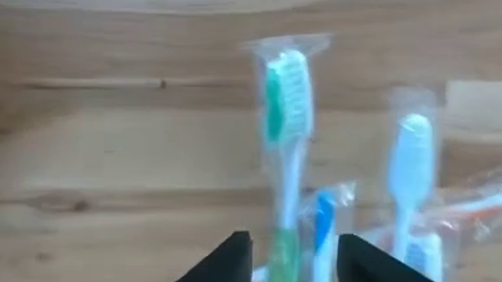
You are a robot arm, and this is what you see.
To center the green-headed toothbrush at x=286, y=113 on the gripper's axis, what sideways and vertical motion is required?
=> Right 2 millimetres, up 27 millimetres.
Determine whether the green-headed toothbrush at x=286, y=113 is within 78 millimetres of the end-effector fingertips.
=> Yes.
